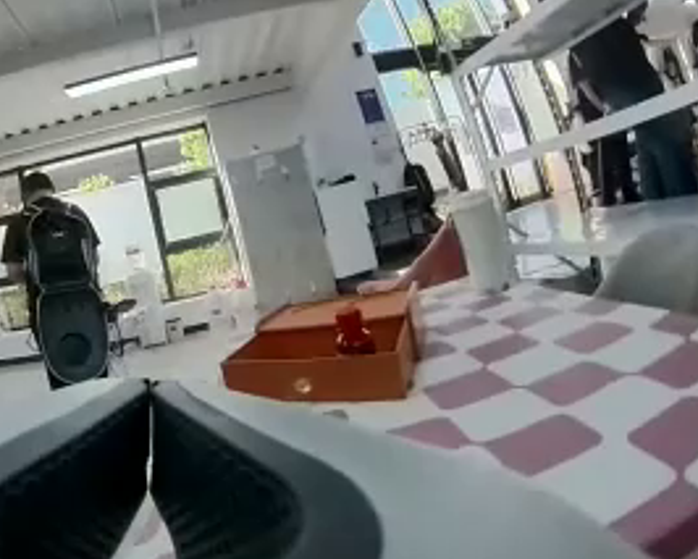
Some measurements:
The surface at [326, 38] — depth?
~11.9 ft.
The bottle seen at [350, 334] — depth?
~1.7 ft.
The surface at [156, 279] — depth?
~13.2 ft.
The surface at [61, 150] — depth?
~12.1 ft.
